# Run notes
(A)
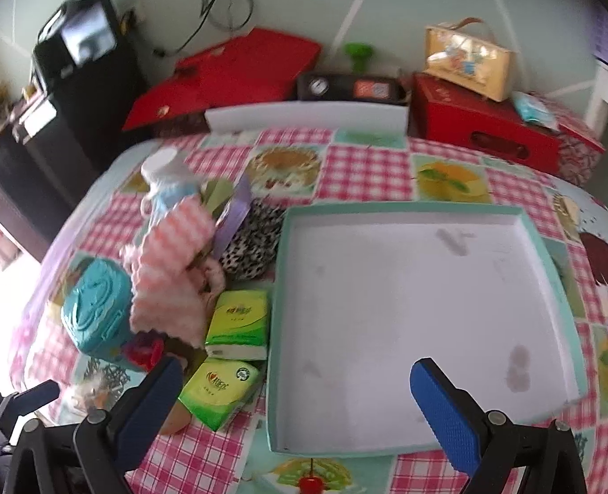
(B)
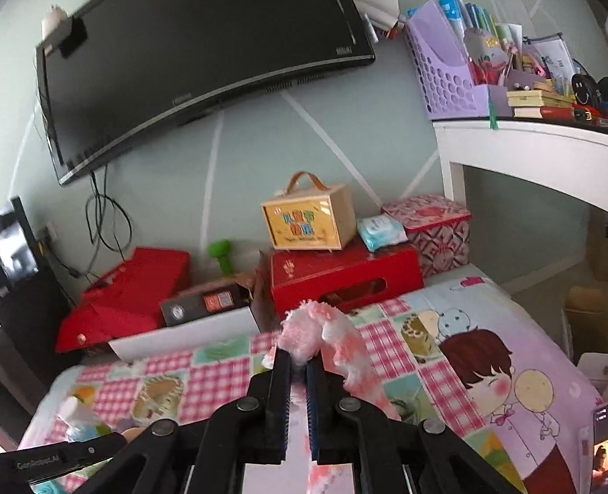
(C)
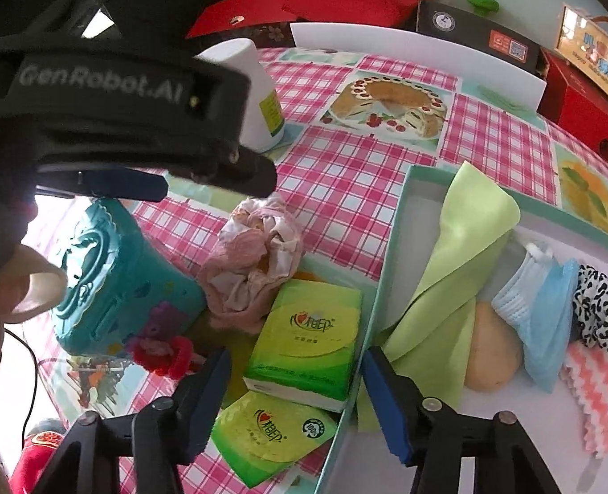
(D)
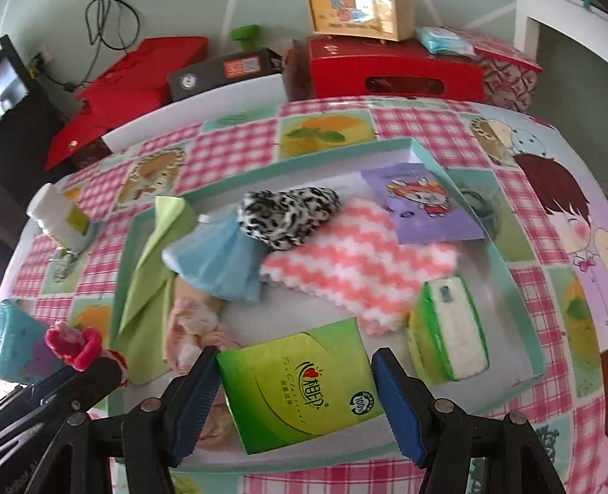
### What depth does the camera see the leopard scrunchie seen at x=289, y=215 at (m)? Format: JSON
{"result_m": 0.162}

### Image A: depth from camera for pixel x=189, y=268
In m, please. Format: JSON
{"result_m": 0.245}

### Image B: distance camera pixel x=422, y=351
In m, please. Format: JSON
{"result_m": 0.354}

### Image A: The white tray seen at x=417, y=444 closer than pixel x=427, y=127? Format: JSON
{"result": true}

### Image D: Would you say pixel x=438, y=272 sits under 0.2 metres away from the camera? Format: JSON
{"result": true}

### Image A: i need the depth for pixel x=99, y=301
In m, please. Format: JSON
{"result_m": 0.174}

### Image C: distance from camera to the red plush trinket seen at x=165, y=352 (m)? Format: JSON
{"result_m": 0.134}

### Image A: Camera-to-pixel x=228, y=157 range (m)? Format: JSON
{"result_m": 0.423}

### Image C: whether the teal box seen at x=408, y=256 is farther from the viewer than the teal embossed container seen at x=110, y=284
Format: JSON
{"result": true}

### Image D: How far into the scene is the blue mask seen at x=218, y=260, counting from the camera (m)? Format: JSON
{"result_m": 0.181}

